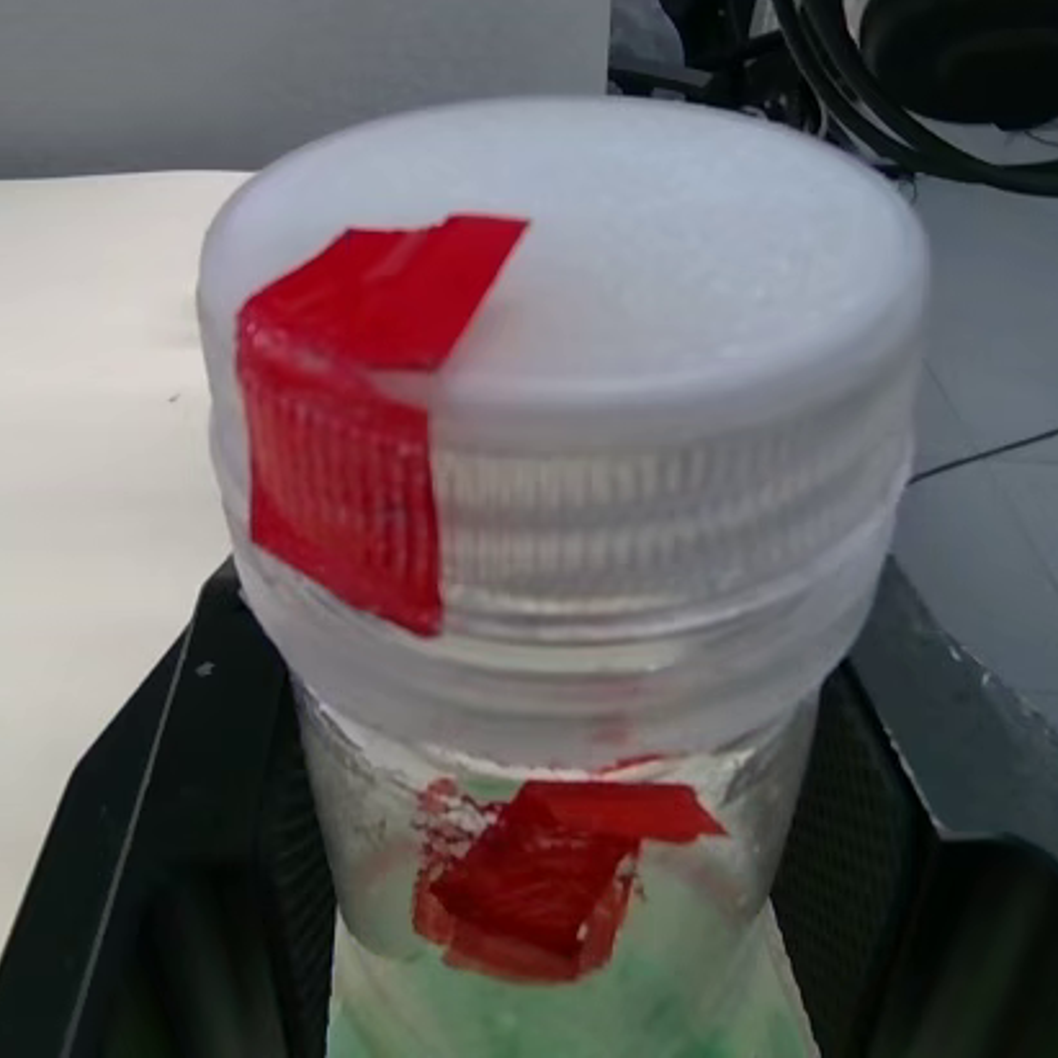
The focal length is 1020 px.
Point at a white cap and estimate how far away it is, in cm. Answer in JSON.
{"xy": [688, 608], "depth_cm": 5.4}
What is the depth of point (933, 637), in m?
0.065
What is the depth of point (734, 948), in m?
0.068
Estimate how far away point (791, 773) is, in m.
0.064
